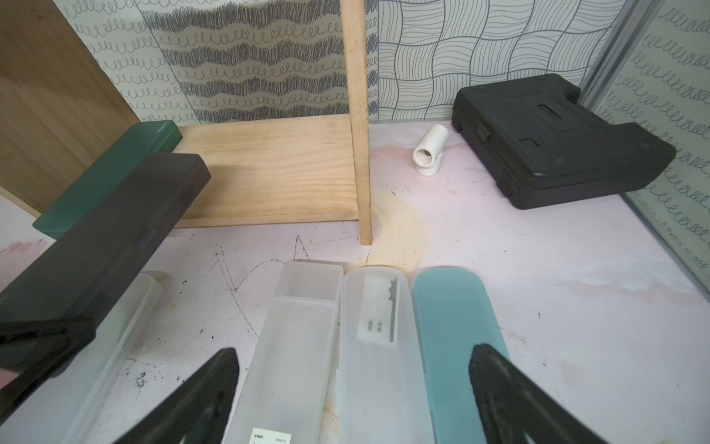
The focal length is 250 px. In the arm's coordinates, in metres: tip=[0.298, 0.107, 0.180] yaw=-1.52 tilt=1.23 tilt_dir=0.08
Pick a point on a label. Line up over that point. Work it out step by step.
Label: at (378, 310)
Where the gripper would land: (367, 419)
Gap right in the image ≈ 0.014 m
Gap up in the image ≈ 0.084 m
Image right, in the arm's axes = (cos(yaw), sin(yaw)) = (cos(-1.52), sin(-1.52)) = (0.051, -0.999)
Image up, in the arm's axes = (-sin(yaw), cos(yaw)) = (0.999, 0.051)
Move = gap right × image right + gap up × image up = 0.014 × (0.051, -0.999) + 0.084 × (0.999, 0.051) = (0.085, -0.010) m
Target = tip + move = (0.298, 0.107) + (0.085, -0.010) = (0.383, 0.097) m
Length of the move = √(0.085² + (-0.010)²) = 0.086 m
Lined up to begin with (within 0.02 m)? 0.086 ≥ 0.02, so no
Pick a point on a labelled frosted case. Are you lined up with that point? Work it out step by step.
Labelled frosted case: at (383, 406)
Where the gripper would land: (367, 419)
Gap right in the image ≈ 0.013 m
Gap up in the image ≈ 0.008 m
Image right, in the arm's axes = (cos(yaw), sin(yaw)) = (cos(-1.52), sin(-1.52)) = (0.051, -0.999)
Image up, in the arm's axes = (-sin(yaw), cos(yaw)) = (0.999, 0.051)
Move = gap right × image right + gap up × image up = 0.013 × (0.051, -0.999) + 0.008 × (0.999, 0.051) = (0.009, -0.013) m
Target = tip + move = (0.298, 0.107) + (0.009, -0.013) = (0.307, 0.094) m
Length of the move = √(0.009² + (-0.013)²) = 0.016 m
Lined up (within 0.02 m)? 0.016 < 0.02, so yes
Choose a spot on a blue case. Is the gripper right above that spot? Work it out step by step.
Blue case: at (455, 315)
Where the gripper would land: (367, 419)
Gap right in the image ≈ 0.091 m
Gap up in the image ≈ 0.078 m
Image right, in the arm's axes = (cos(yaw), sin(yaw)) = (cos(-1.52), sin(-1.52)) = (0.051, -0.999)
Image up, in the arm's axes = (-sin(yaw), cos(yaw)) = (0.999, 0.051)
Move = gap right × image right + gap up × image up = 0.091 × (0.051, -0.999) + 0.078 × (0.999, 0.051) = (0.083, -0.087) m
Target = tip + move = (0.298, 0.107) + (0.083, -0.087) = (0.381, 0.020) m
Length of the move = √(0.083² + (-0.087)²) = 0.120 m
Lined up (within 0.02 m)? 0.120 ≥ 0.02, so no
